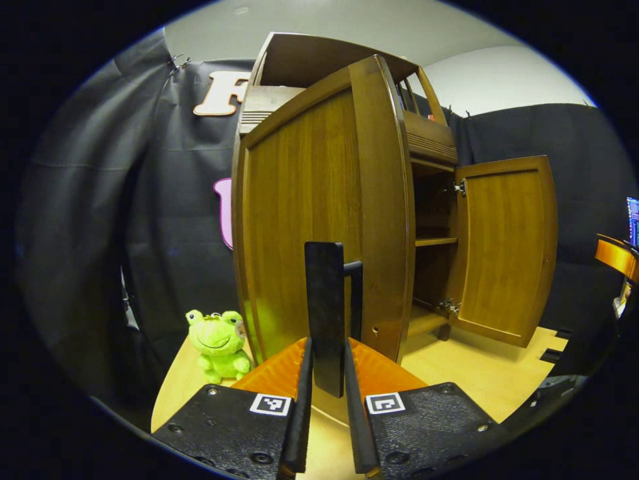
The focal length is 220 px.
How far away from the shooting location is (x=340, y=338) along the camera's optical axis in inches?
4.36

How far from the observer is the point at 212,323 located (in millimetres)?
409

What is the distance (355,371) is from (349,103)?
199 mm

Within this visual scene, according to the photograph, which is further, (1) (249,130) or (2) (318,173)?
(1) (249,130)

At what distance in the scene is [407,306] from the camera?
4.38 inches

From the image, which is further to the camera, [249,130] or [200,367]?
[200,367]

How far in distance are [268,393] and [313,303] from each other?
0.210 ft

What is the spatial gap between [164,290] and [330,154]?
0.724 m

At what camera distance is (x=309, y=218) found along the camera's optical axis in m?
0.176

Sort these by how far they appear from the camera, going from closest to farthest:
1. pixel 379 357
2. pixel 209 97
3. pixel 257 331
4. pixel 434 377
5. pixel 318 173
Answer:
pixel 379 357 < pixel 318 173 < pixel 257 331 < pixel 434 377 < pixel 209 97

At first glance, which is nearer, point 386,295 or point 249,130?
point 386,295

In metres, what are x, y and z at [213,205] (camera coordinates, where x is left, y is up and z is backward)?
(0.366, 0.138, -0.666)

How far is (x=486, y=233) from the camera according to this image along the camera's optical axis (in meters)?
0.389

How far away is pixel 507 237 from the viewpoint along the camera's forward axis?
0.336 m

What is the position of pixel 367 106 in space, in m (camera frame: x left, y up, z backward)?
(-0.031, 0.102, -0.114)

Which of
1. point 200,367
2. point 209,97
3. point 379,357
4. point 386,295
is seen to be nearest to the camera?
point 379,357

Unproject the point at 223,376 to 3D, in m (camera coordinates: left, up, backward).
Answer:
(0.254, -0.400, -0.406)

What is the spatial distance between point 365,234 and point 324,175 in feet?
0.218

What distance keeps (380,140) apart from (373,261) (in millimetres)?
84

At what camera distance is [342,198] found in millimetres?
149

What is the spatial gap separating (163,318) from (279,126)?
0.737 meters

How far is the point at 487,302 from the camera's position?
0.391 metres

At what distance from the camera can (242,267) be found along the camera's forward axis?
1.033 ft
